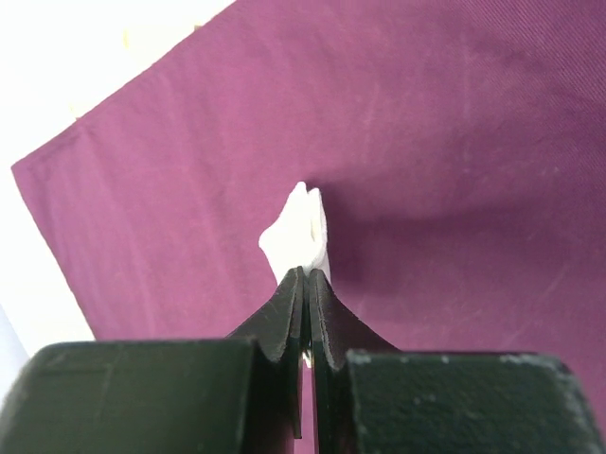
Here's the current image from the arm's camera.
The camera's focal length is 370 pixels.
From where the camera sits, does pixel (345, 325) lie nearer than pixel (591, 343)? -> Yep
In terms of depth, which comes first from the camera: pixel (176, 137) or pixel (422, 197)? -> Pixel (422, 197)
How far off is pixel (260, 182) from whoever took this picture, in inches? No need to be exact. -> 8 inches
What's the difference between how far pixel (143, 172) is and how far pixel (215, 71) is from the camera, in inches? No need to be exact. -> 3 inches
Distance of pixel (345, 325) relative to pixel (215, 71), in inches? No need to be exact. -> 6 inches
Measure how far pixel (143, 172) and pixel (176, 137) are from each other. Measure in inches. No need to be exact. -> 2 inches
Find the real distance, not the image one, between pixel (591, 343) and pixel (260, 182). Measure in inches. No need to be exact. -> 6 inches
